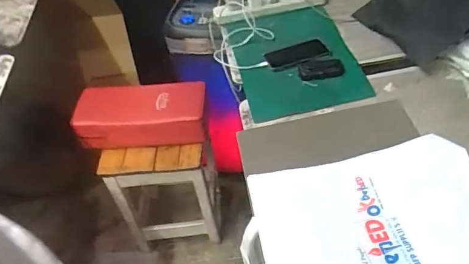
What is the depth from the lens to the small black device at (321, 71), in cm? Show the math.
Opposite edges: (297, 72), (344, 66)
True span parallel to the image plane ≈ 11.7 cm
Apparent span = sqrt((344 - 297)^2 + (72 - 66)^2) = 47 px
Focal length ≈ 430 px
Distance = focal length * true span / apparent span = 430 * 11.7 / 47 = 107.0 cm
